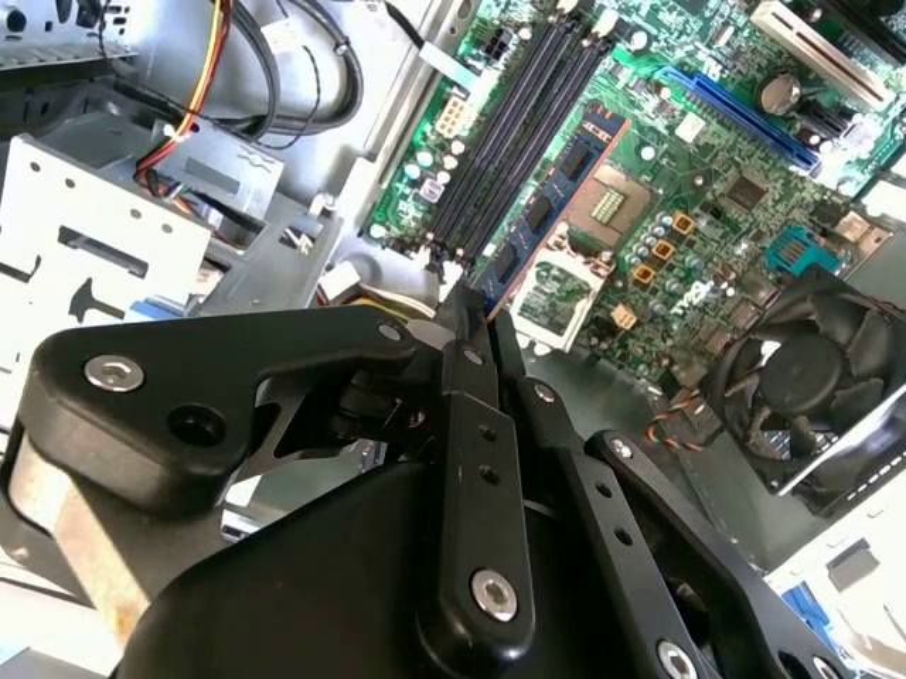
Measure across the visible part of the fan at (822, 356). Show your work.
True size ≈ 9.1 cm
Endpoints: (735, 438), (878, 304)
Size in the image = √((878 − 735)² + (438 − 304)²) = 196 px
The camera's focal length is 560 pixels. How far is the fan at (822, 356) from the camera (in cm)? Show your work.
Distance from the camera = focal length × true size ÷ size in the image = 560 × 9.1 ÷ 196 = 26.0 cm
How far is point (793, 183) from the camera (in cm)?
32.4
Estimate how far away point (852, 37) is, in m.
0.28
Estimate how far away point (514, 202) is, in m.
0.33
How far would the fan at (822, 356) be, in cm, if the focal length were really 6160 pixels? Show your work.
Distance from the camera = focal length × true size ÷ size in the image = 6160 × 9.1 ÷ 196 = 286.0 cm
